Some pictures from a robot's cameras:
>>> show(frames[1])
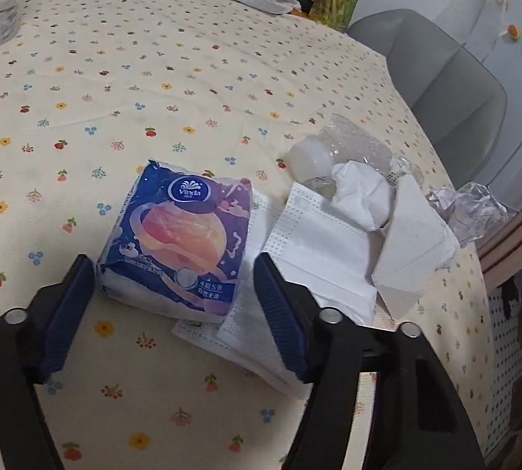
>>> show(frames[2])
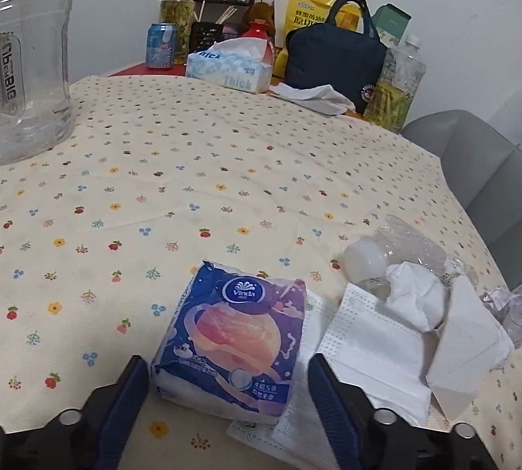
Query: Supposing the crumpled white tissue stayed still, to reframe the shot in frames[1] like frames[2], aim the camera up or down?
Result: up
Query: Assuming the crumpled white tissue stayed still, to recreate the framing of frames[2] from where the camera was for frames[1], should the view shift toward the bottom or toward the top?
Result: toward the top
